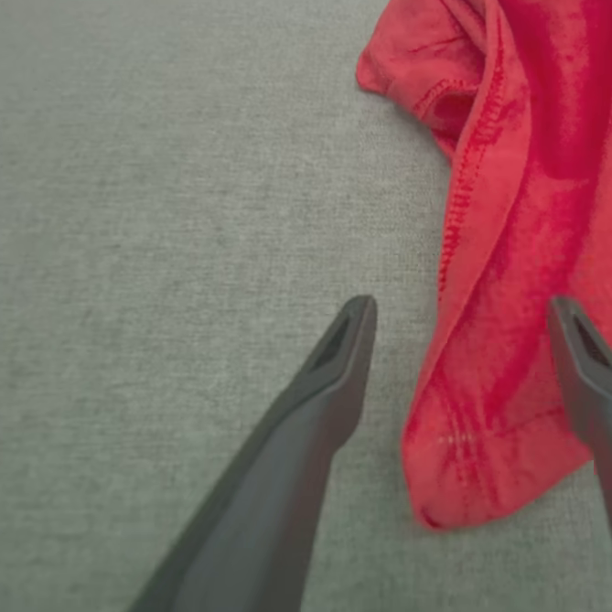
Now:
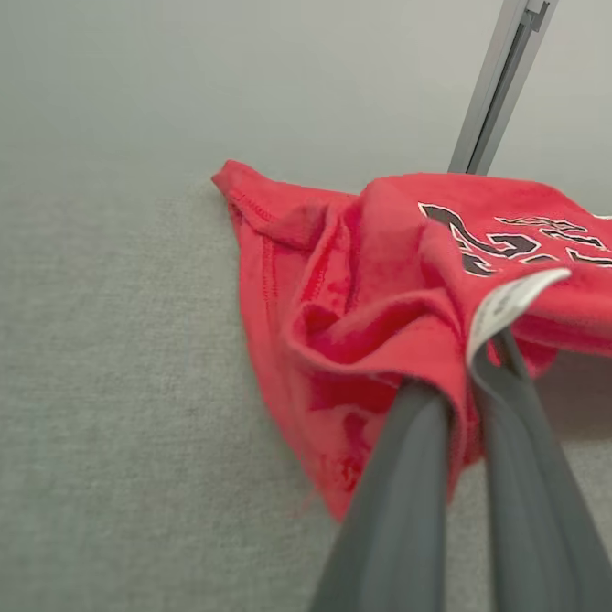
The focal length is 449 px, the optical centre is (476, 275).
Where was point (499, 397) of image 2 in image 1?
on the gripper
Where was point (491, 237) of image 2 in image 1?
out of view
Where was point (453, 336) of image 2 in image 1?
moved
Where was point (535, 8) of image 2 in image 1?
out of view
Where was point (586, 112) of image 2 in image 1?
out of view
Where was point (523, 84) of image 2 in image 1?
out of view
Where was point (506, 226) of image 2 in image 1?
out of view
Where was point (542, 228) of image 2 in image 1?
out of view
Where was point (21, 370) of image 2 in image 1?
out of view
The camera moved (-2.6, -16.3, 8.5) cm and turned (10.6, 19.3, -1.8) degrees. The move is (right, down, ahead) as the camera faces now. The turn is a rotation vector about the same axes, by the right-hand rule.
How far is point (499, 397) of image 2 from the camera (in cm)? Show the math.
Same point in image 1: it moves with the camera, so can't triangulate
Depth ≈ 7.5 cm
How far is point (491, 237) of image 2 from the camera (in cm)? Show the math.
Same point in image 1: out of view, so can't triangulate
Depth ≈ 30.9 cm
